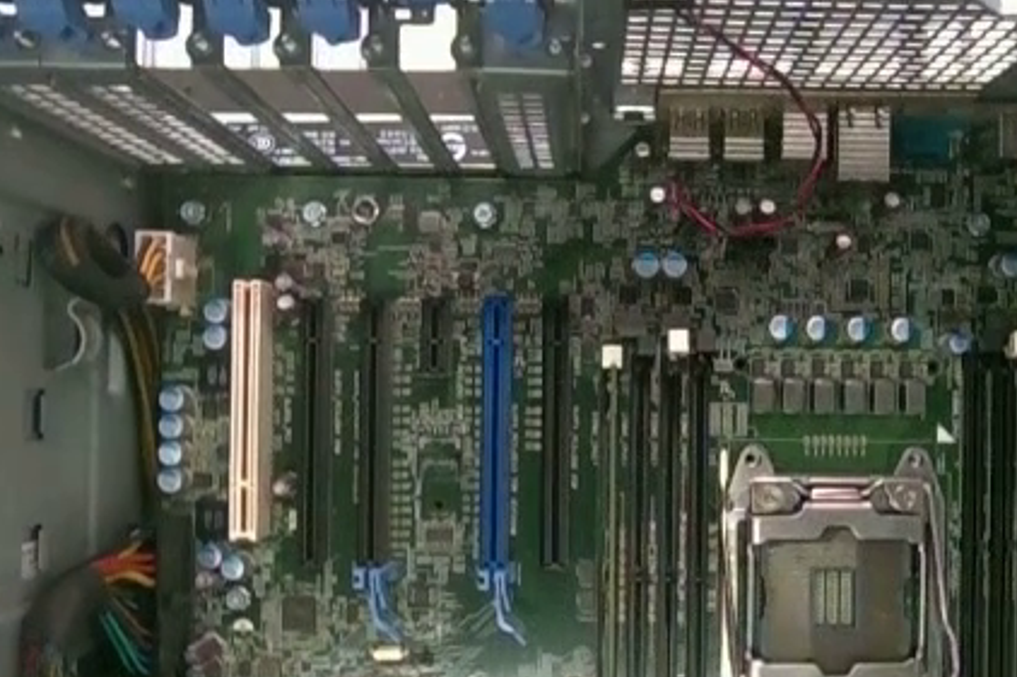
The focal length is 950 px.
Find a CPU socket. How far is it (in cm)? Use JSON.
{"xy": [837, 630], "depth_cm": 32.7}
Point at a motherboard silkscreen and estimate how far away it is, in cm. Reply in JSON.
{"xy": [533, 372], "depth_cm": 32.9}
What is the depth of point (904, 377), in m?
0.33
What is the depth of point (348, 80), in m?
0.23
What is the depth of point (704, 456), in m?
0.33
